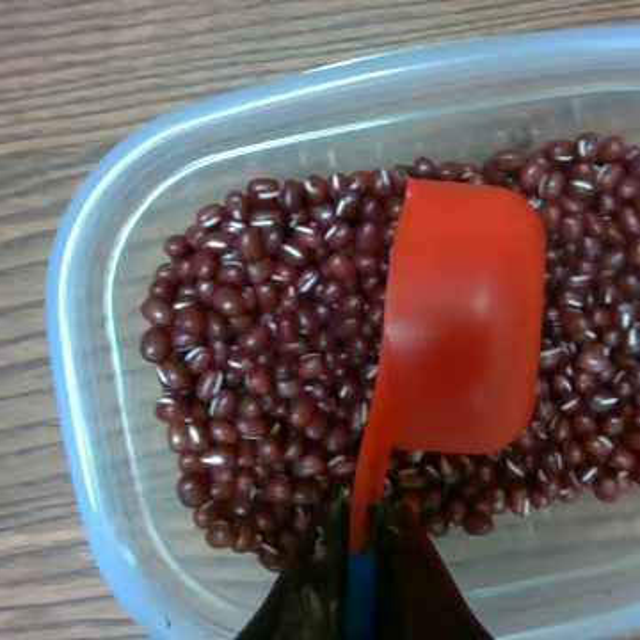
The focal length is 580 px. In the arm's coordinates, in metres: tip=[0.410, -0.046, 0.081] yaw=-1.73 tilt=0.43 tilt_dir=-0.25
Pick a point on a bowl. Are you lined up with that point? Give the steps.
Bowl: at (591, 569)
Where the gripper would land: (367, 428)
Error right in the picture ≈ 0.072 m
Error up in the picture ≈ -0.045 m
Picture right, in the arm's axes = (cos(yaw), sin(yaw)) = (cos(-1.73), sin(-1.73)) = (-0.159, -0.987)
Picture up, in the arm's axes = (-sin(yaw), cos(yaw)) = (0.987, -0.159)
Move = error right · picture right + error up · picture up = 0.072 · (-0.159, -0.987) + (-0.045) · (0.987, -0.159) = (-0.056, -0.064) m
Target = tip + move = (0.410, -0.046) + (-0.056, -0.064) = (0.354, -0.110) m
Length of the move = √((-0.056)² + (-0.064)²) = 0.085 m
Lined up (within 0.02 m)? 0.085 ≥ 0.02, so no
